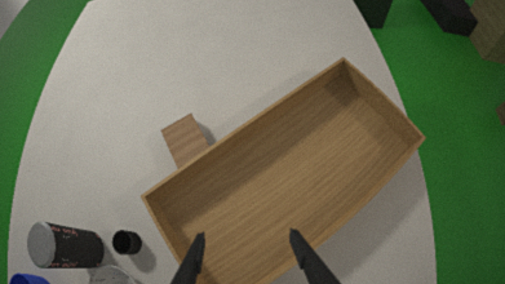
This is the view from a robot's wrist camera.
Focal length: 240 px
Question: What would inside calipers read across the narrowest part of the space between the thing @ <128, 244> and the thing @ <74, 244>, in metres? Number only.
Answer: 0.035

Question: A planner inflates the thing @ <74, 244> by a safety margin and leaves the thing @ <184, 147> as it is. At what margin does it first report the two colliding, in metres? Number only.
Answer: 0.183

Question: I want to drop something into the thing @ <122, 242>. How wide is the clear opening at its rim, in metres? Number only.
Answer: 0.033

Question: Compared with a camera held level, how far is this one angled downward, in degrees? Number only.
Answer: 66

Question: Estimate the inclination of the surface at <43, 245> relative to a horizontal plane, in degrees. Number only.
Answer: 0

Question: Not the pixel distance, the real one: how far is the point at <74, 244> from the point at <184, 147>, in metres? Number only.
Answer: 0.222

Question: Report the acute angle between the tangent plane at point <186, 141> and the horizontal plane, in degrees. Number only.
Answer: 0

